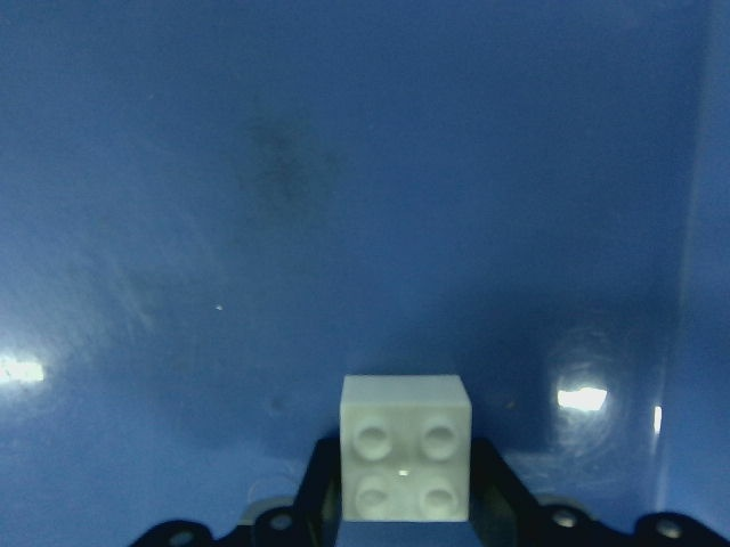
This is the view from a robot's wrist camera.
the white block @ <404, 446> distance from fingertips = 3.3 cm.
